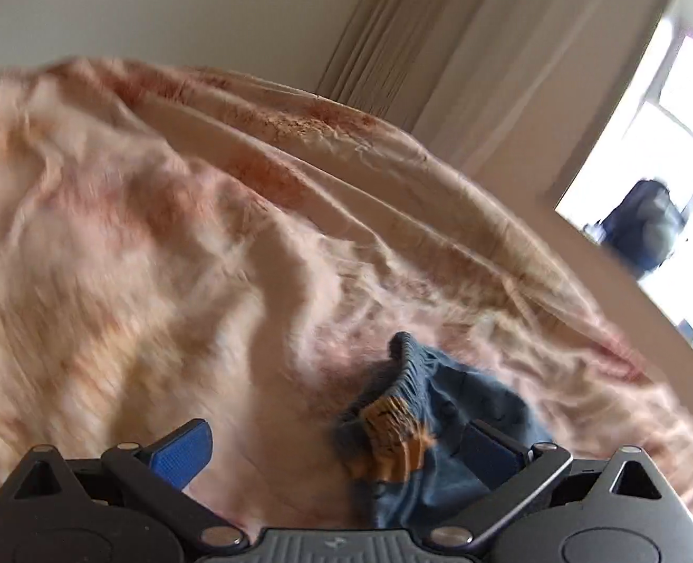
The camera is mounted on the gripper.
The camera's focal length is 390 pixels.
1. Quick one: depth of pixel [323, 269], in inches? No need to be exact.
about 13 inches
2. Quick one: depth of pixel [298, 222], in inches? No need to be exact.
about 15 inches
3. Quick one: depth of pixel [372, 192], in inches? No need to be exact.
about 19 inches
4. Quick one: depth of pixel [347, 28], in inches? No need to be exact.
about 77 inches
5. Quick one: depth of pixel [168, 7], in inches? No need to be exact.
about 51 inches
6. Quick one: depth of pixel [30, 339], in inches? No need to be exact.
about 6 inches
